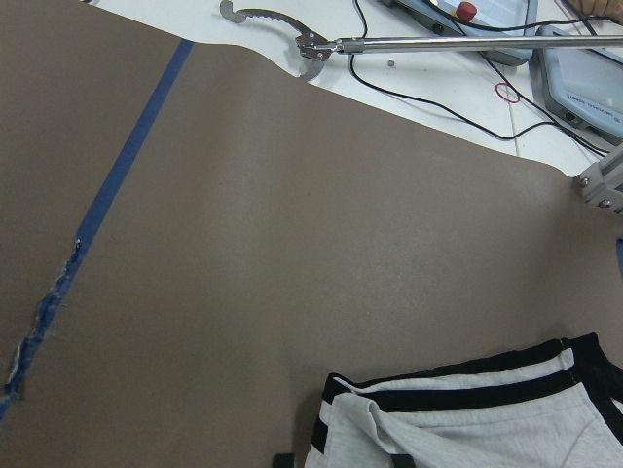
### Order the spot at x=32, y=209 and the spot at x=247, y=175 by distance to the camera: which is closest?
the spot at x=32, y=209

### From where the camera sits, does the spot at x=504, y=333 lie nearer than the spot at x=403, y=404?
no

### What depth would a depth sensor at the camera report for the spot at x=226, y=214, in millimetres?
about 290 millimeters

### how far between the spot at x=236, y=248 and the spot at x=403, y=404
(in millimetres)
about 135 millimeters

